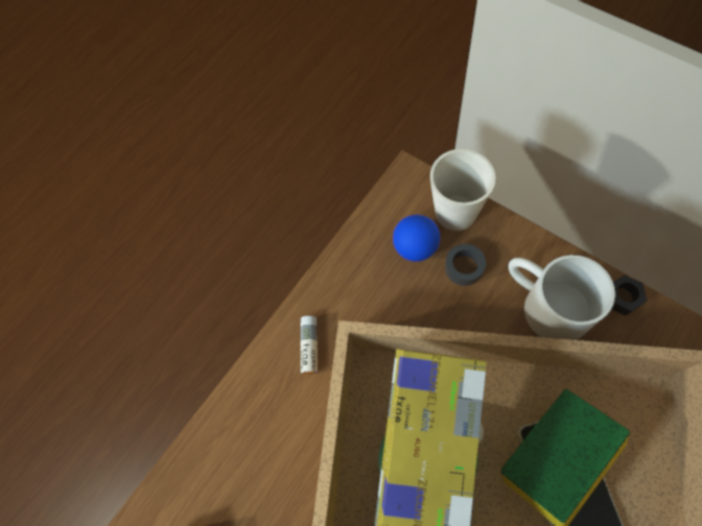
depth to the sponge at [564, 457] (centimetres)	53
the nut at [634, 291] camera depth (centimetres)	64
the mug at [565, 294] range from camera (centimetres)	65
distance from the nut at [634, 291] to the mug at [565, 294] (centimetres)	8
